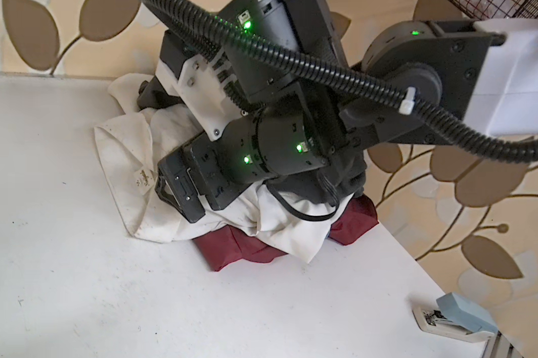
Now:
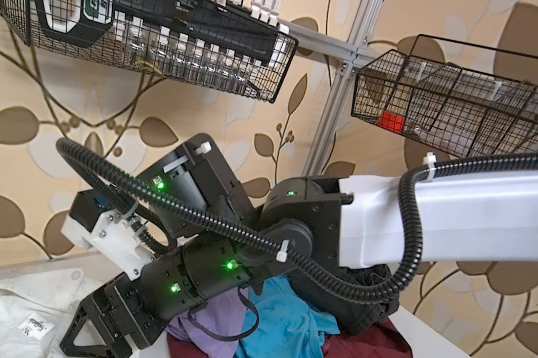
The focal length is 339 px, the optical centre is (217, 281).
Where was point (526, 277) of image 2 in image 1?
[494, 191]
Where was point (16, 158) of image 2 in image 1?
out of view
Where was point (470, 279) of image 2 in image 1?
[438, 186]
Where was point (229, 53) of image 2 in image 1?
out of view
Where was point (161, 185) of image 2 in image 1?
moved
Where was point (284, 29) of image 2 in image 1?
out of view
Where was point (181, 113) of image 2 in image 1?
out of view
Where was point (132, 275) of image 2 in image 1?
moved
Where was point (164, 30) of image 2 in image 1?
out of view
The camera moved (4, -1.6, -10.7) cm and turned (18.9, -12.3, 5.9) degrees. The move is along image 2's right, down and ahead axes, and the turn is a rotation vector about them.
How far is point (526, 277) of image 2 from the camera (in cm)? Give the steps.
Match in image 1: (494, 191)
Lens distortion: small, but non-square pixels can throw off triangulation
Depth by eye ≈ 62.4 cm
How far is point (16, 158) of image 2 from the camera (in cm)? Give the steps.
Match in image 1: out of view, so can't triangulate
Depth by eye ≈ 51.9 cm
